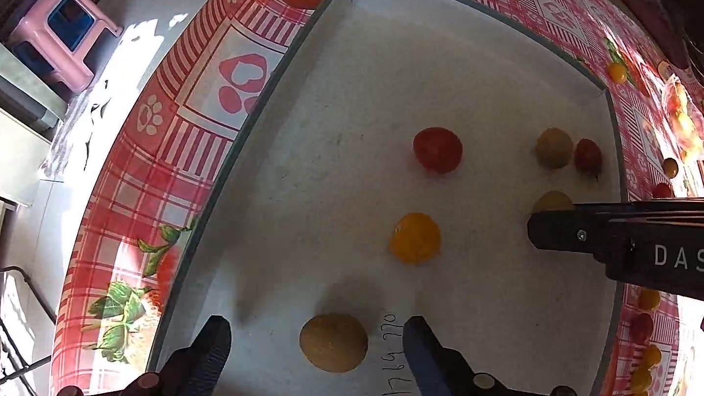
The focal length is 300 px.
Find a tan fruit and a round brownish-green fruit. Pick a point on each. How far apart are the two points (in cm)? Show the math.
Tan fruit: pixel (553, 200), depth ~ 11.9 cm
Round brownish-green fruit: pixel (333, 341), depth ~ 10.9 cm
Gap in the image plane ~ 13.0 cm
Depth gap = 11.9 - 10.9 = 1.0 cm
Total distance = sqrt(gap in the image plane**2 + depth gap**2) = sqrt(13.0**2 + 1.0**2) = 13.0 cm
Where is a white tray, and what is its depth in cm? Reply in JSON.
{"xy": [396, 56], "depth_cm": 15.5}
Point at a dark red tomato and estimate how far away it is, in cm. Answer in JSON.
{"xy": [436, 147], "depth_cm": 12.3}
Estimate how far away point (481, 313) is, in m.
0.13
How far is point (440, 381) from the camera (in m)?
0.07
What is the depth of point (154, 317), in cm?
12.7
